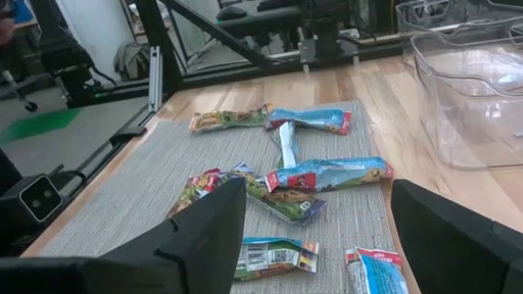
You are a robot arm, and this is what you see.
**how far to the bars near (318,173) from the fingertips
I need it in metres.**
0.229 m

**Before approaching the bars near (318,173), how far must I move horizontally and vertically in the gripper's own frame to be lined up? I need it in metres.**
0.020 m to the right, then 0.100 m down

